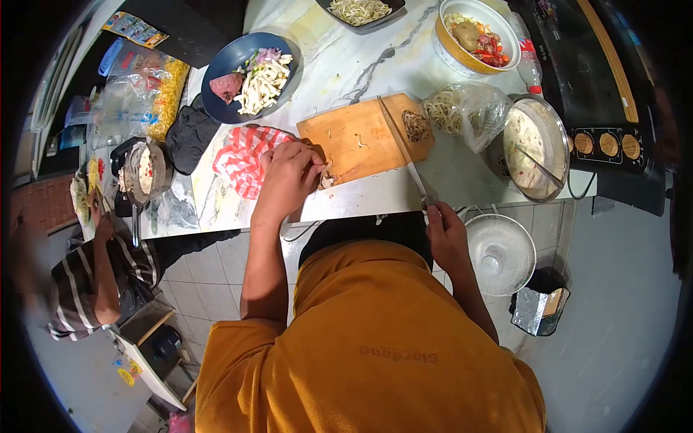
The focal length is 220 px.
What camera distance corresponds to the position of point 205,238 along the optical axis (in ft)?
3.435

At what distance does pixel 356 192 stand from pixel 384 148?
0.315 feet

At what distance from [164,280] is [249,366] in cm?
227.2

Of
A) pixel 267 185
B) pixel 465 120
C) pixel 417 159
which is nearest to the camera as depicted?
pixel 465 120

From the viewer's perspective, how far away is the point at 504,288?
3.055 ft

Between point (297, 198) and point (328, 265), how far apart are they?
0.506 feet

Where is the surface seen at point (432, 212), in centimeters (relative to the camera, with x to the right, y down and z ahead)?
(13.3, -1.7, 34.3)

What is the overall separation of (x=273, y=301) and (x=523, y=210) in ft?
9.034

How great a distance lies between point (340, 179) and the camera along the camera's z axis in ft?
1.283

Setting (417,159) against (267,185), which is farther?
(417,159)

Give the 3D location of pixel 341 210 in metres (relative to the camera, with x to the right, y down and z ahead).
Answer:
(-0.016, -0.024, 0.420)

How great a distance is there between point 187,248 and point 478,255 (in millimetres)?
1529

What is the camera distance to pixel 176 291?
1.626 m

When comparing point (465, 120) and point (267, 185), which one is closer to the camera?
point (465, 120)

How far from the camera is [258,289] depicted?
331mm

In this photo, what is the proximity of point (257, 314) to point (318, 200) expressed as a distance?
9.31 inches

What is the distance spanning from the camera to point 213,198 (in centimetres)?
41.9

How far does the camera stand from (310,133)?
1.215 ft

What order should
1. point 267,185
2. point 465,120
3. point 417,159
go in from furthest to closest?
point 417,159 > point 267,185 > point 465,120

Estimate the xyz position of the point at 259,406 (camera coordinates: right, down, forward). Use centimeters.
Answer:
(-8.2, 16.8, 13.8)

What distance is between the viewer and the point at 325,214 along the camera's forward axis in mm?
423

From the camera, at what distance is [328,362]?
185mm
